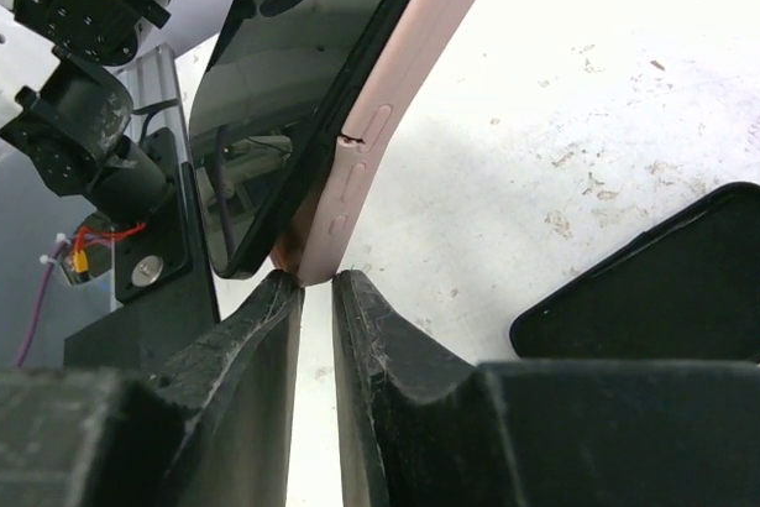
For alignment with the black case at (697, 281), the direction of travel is right.
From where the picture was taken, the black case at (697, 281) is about 263 mm away.
